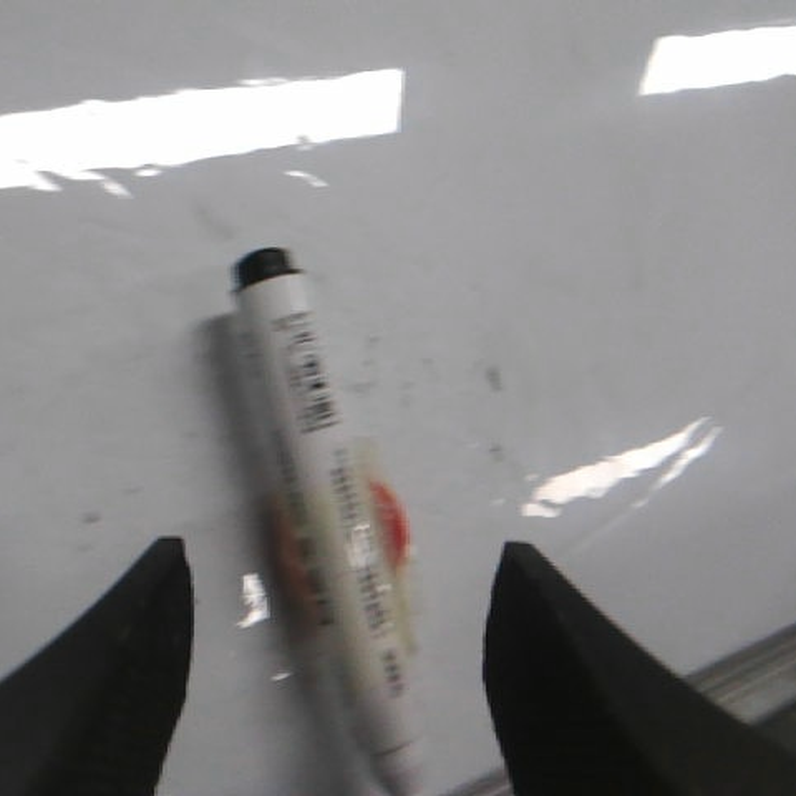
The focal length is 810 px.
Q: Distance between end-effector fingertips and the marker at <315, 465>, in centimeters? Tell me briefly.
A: From the end effector fingertips to the marker at <315, 465> it is 6 centimeters.
